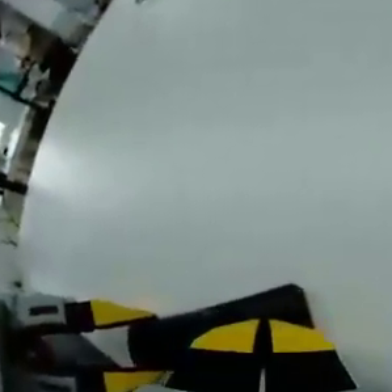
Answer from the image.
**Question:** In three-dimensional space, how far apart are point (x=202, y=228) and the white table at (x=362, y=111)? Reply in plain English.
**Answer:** As the crow flies, point (x=202, y=228) to the white table at (x=362, y=111) is 12.9 centimetres.

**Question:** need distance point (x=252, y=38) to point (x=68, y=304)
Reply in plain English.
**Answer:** The distance from point (x=252, y=38) to point (x=68, y=304) is 26.6 centimetres.

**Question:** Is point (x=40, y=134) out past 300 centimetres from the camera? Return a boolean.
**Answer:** False

